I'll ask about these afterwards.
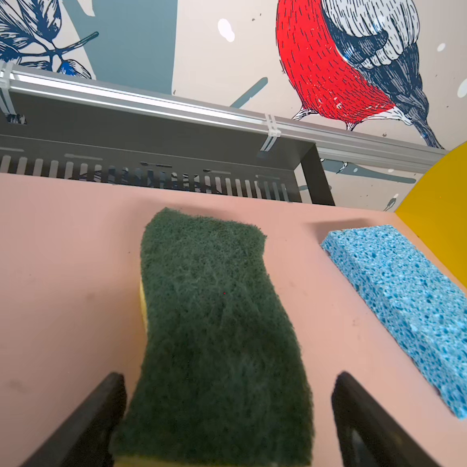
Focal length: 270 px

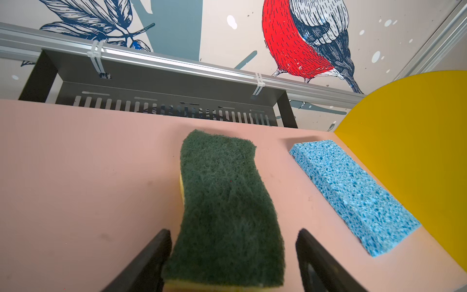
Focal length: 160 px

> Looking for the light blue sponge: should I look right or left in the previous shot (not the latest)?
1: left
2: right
2
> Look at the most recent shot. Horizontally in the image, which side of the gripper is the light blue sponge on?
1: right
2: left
1
